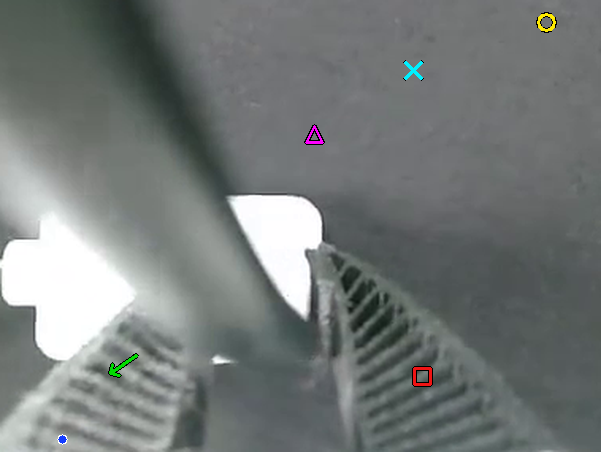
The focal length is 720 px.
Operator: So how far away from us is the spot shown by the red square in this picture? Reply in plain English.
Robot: 97 millimeters or so.
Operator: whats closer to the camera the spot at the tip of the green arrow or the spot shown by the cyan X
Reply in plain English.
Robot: Going with the spot at the tip of the green arrow.
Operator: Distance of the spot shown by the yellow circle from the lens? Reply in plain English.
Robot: Looks like 134 millimeters.
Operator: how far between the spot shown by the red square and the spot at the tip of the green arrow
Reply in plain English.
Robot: My estimate is 41 millimeters.
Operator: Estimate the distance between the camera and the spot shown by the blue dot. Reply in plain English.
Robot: 87 millimeters from the camera.
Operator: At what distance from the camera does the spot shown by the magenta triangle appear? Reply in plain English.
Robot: Roughly 142 millimeters from the viewpoint.
